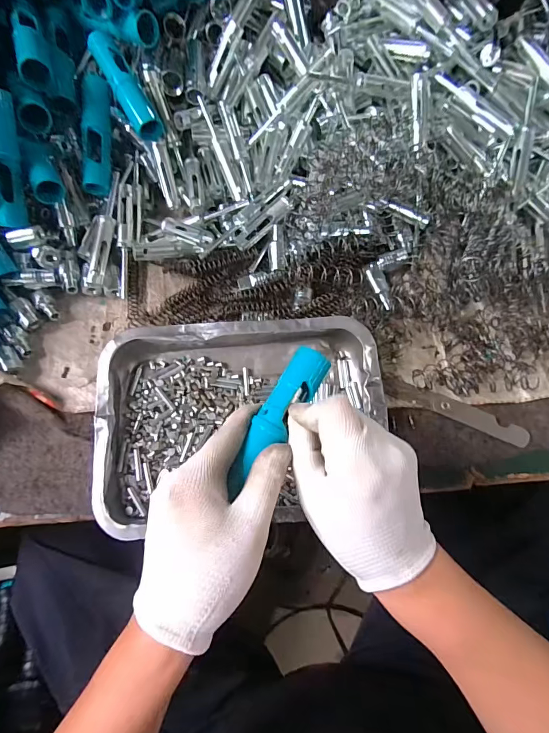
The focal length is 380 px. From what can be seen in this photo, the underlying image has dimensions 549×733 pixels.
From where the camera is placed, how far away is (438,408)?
370 mm

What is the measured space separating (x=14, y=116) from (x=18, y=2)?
0.491 ft

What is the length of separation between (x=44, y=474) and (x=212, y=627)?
237 millimetres

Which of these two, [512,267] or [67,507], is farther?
[512,267]

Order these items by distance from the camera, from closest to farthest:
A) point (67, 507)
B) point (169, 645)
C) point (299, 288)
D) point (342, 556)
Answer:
point (169, 645) < point (342, 556) < point (67, 507) < point (299, 288)

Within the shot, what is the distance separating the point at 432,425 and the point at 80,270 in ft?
1.334

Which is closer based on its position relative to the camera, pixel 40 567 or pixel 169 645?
pixel 169 645

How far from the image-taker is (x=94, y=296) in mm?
434

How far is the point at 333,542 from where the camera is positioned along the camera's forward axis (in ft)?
0.803

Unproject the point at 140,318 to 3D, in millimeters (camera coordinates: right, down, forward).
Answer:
(-146, -53, 415)

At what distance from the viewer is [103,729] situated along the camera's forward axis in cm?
20.0

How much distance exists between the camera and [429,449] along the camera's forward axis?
0.361 metres

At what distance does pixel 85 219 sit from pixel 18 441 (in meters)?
0.252

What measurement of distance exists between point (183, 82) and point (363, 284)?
31.1cm

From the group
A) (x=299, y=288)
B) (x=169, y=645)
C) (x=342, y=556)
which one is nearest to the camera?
(x=169, y=645)

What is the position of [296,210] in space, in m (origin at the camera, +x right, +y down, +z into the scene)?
(0.025, -0.175, 0.427)

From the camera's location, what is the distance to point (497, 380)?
14.81 inches

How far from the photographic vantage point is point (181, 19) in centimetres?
44.5

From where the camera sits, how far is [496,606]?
25.2 cm

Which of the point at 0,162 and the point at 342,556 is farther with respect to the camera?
the point at 0,162

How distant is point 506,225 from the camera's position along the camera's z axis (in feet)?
1.387

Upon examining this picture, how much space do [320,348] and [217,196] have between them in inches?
9.10

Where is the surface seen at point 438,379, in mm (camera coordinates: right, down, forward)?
(163, 13, 380)
